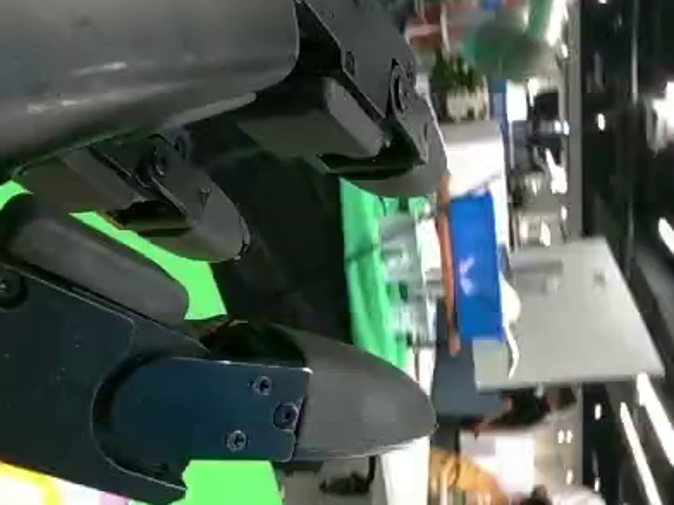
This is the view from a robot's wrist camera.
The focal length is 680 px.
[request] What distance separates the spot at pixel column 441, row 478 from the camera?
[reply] 2831 millimeters
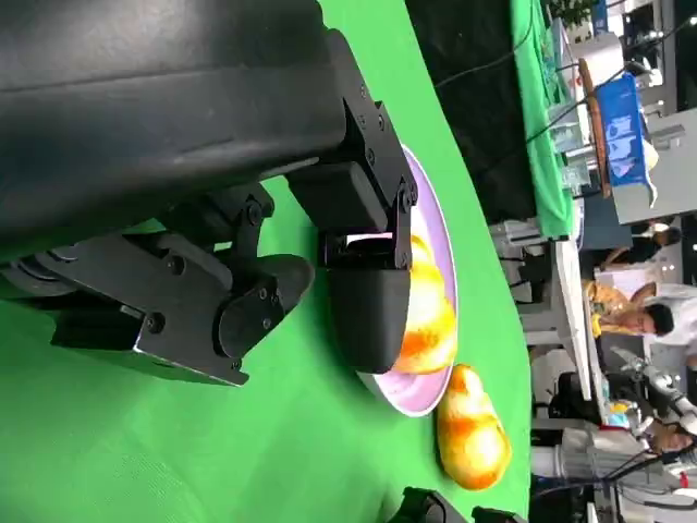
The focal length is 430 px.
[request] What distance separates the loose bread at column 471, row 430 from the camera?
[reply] 347 millimeters
